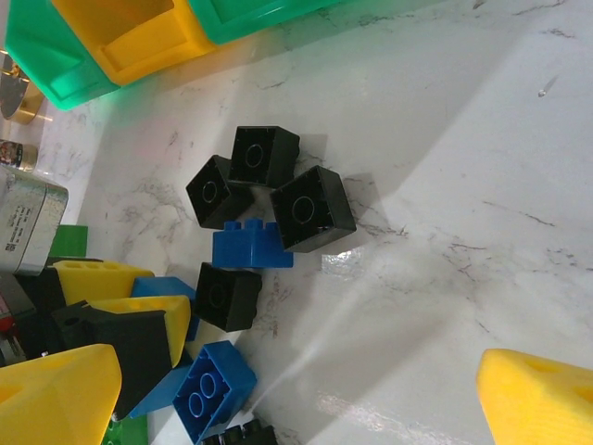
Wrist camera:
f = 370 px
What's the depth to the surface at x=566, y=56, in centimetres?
About 13.3cm
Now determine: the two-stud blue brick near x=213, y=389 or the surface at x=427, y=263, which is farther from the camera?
The two-stud blue brick near x=213, y=389
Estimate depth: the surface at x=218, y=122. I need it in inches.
About 10.0in
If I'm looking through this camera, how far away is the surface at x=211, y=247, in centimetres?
About 24.5cm
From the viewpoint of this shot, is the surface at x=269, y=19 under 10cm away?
Nope
